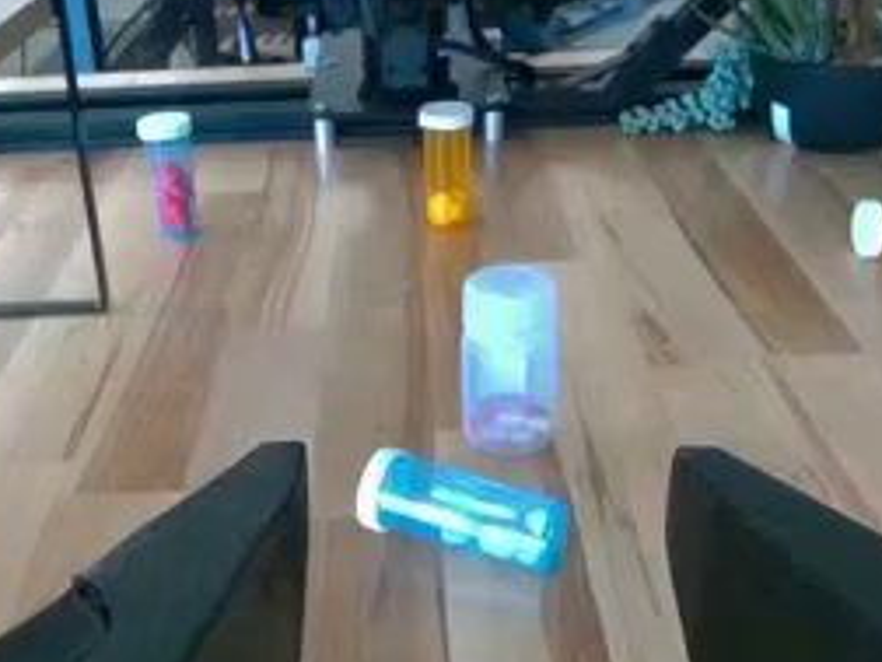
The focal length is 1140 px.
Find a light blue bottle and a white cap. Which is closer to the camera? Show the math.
Light blue bottle: pixel (425, 502), depth ≈ 35.6 cm
White cap: pixel (449, 117), depth ≈ 57.2 cm
Depths: 35.6 < 57.2
Closer: light blue bottle
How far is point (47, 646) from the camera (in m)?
0.066
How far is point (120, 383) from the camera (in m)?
0.464
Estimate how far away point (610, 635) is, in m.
0.323
